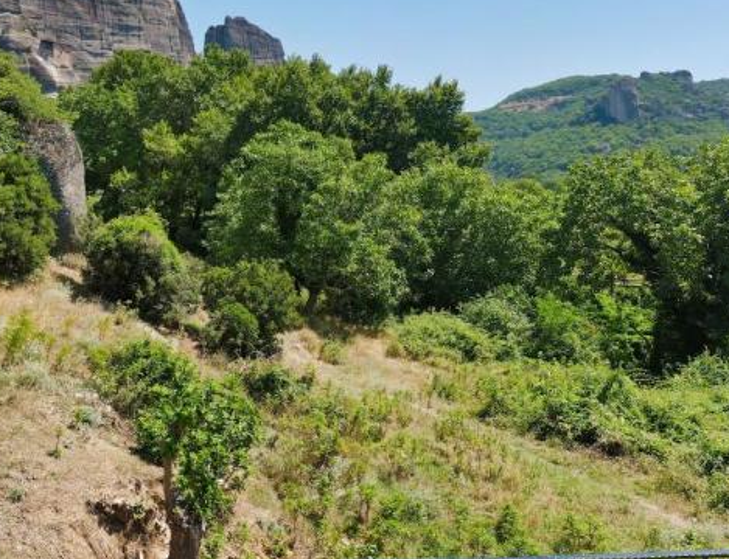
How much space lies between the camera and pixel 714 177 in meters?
28.3

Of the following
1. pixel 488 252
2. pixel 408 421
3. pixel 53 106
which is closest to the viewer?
pixel 408 421

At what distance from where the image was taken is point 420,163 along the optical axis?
39003mm

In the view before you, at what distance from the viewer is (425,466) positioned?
12444mm

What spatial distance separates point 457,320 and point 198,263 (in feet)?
28.1

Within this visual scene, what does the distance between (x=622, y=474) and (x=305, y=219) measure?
43.2 feet

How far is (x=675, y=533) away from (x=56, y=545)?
8013 mm

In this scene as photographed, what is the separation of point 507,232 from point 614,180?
3.75 metres

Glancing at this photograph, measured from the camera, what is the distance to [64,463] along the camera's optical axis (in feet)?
27.1

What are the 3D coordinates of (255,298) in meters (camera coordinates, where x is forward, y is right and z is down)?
(19.95, -2.88, 0.52)

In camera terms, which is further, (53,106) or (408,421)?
(53,106)

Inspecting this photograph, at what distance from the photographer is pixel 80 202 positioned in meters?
23.9

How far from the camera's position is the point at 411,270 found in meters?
30.0

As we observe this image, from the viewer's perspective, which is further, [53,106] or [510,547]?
[53,106]

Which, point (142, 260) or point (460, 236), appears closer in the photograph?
point (142, 260)

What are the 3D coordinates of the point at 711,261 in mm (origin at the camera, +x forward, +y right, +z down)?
(27950, 10361, -334)

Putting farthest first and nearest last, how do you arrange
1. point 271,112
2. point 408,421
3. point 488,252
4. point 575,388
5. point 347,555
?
point 271,112 > point 488,252 > point 575,388 > point 408,421 > point 347,555

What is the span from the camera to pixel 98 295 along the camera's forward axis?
19.3 metres

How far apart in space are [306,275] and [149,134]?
12.2 m

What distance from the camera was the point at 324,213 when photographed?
24.7 meters

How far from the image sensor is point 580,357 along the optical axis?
80.5 feet

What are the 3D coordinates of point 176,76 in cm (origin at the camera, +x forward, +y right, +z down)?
(3816, -933, -971)

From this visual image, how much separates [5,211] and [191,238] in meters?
13.8
